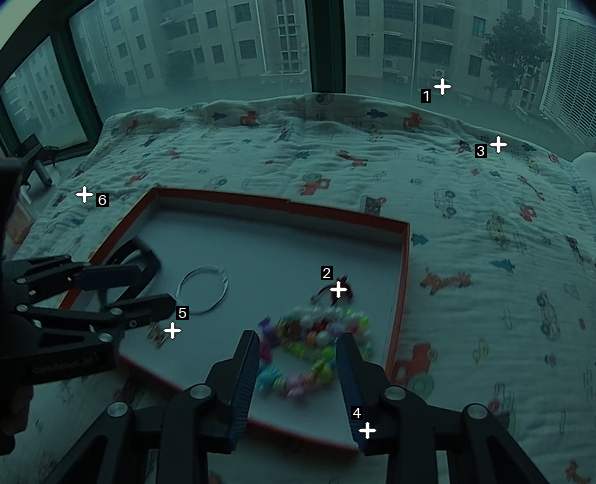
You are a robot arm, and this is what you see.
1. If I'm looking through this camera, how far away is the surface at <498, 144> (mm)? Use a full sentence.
From the lens, the surface at <498, 144> is about 368 millimeters away.
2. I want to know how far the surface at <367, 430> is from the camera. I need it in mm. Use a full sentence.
The z-distance from the camera to the surface at <367, 430> is 63 millimeters.
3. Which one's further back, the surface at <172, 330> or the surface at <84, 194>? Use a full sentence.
In terms of distance to the camera, between the surface at <172, 330> and the surface at <84, 194> the larger belongs to the surface at <84, 194>.
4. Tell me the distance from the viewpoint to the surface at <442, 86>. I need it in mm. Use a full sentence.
The distance between the camera and the surface at <442, 86> comes out to 376 millimeters.
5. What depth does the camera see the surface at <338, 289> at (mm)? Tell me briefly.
The scene depth at the surface at <338, 289> is 217 millimeters.
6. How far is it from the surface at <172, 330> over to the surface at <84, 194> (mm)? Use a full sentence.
Between the surface at <172, 330> and the surface at <84, 194>, the distance is 363 millimeters.
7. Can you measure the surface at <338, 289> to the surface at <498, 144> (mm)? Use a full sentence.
Taking depth into account, the surface at <338, 289> and the surface at <498, 144> are 402 millimeters apart.
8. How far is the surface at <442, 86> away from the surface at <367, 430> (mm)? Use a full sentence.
The surface at <367, 430> lies at a distance from the surface at <442, 86> of about 500 millimeters.
